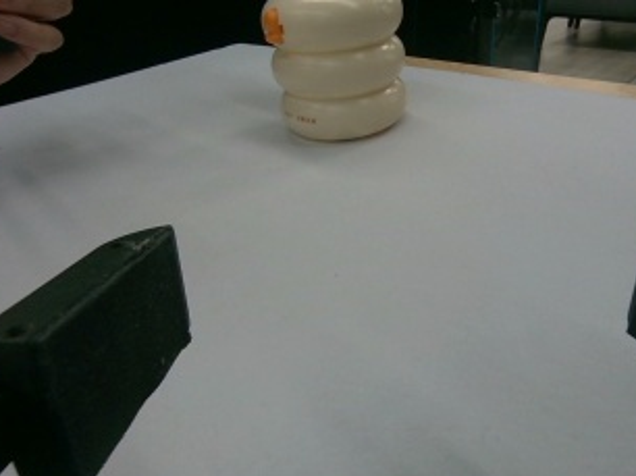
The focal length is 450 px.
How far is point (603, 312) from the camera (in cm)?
18.3
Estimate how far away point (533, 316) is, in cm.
18.4
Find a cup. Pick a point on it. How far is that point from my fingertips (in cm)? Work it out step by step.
Where the fingertips would meet: at (411, 275), depth ~ 11.2 cm
Cup: at (341, 67), depth ~ 31.1 cm
Forward = object depth - fingertip depth = 31.1 - 11.2 = 19.9 cm
Right of the fingertips ~ -3.2 cm
Down from the fingertips ~ -13.2 cm
Straight-line distance = sqrt(forward**2 + right**2 + down**2) = sqrt(19.9**2 + (-3.2)**2 + (-13.2)**2) = 24.1 cm
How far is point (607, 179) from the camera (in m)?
0.268
